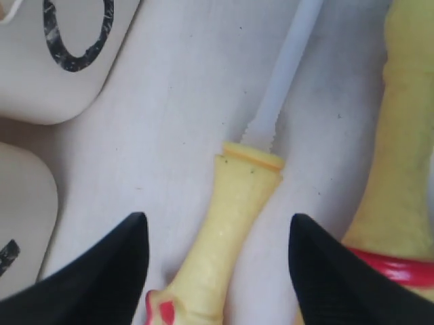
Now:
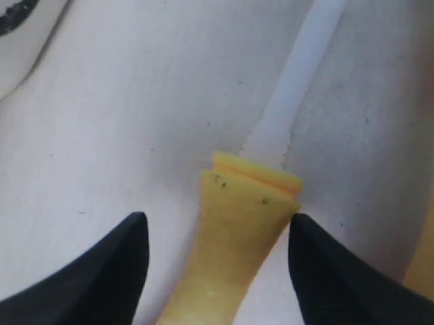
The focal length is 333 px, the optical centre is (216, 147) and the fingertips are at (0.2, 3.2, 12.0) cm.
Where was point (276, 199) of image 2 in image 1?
[265, 173]
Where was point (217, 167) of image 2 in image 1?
[223, 151]
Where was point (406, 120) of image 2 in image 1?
[369, 115]
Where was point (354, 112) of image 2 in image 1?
[330, 110]
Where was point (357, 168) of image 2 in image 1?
[331, 152]
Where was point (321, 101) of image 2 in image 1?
[306, 102]
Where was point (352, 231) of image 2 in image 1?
[327, 199]
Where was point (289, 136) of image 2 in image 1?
[275, 129]
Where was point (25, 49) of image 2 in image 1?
[97, 76]
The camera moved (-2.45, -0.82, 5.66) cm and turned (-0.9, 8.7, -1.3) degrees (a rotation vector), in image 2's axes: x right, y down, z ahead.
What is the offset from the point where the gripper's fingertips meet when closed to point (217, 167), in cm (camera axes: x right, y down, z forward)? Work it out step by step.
Same point in image 1: (223, 151)
Lens distortion: small
Without the rotation = (223, 151) rotated by (0.9, -8.7, 1.3) degrees = (172, 145)
Disparity in x = 172 - 217 = -45 px
Pixels from centre = 172 - 216 = -44 px
Depth = (focal length * move right - pixels from centre * move ahead) / disparity = (333 * (-2.45) - (-44) * 5.66) / (-45) = (-815.85 - (-249.04)) / (-45) = -566.81 / (-45) = 12.6 cm
Right of the camera = (x - centre x) * depth / focal length = (217 - 216) * 12.6 / 333 = 0.0 cm
Down from the camera = (y - centre y) * depth / focal length = (167 - 147) * 12.6 / 333 = 0.8 cm
From the fingertips = (right, down, depth) - fingertips = (0.0, 0.8, 12.6) - (0.2, 3.2, 12.0) = (-0.2, -2.4, 0.6) cm
Between the fingers? no
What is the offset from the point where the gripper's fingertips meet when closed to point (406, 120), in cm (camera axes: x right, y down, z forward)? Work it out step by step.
Same point in image 1: (369, 115)
Lens distortion: small
Without the rotation = (369, 115) rotated by (0.9, -8.7, 1.3) degrees = (312, 114)
Disparity in x = 312 - 406 = -94 px
Pixels from centre = 312 - 216 = 96 px
Depth = (focal length * move right - pixels from centre * move ahead) / disparity = (333 * (-2.45) - 96 * 5.66) / (-94) = (-815.85 - 543.36) / (-94) = -1359.21 / (-94) = 14.5 cm
Right of the camera = (x - centre x) * depth / focal length = (406 - 216) * 14.5 / 333 = 8.3 cm
Down from the camera = (y - centre y) * depth / focal length = (120 - 147) * 14.5 / 333 = -1.2 cm
From the fingertips = (right, down, depth) - fingertips = (8.3, -1.2, 14.5) - (0.2, 3.2, 12.0) = (8.1, -4.4, 2.5) cm
Between the fingers? no
